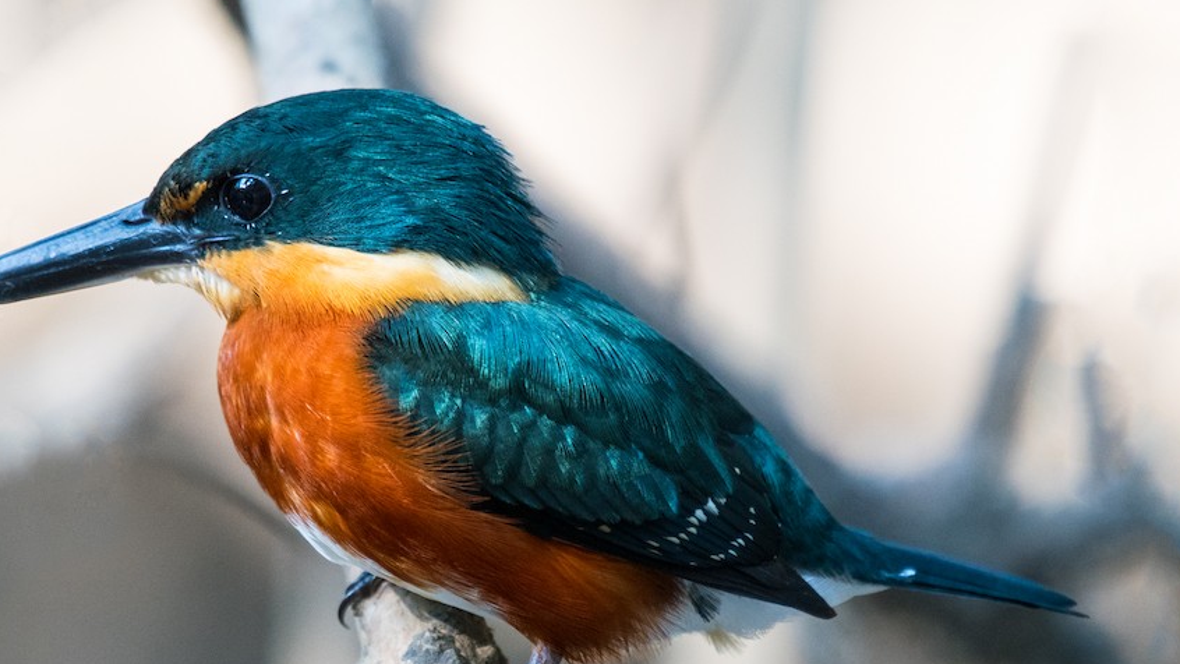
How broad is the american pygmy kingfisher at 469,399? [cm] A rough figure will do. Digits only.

4

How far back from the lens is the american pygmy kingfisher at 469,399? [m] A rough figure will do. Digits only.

0.18

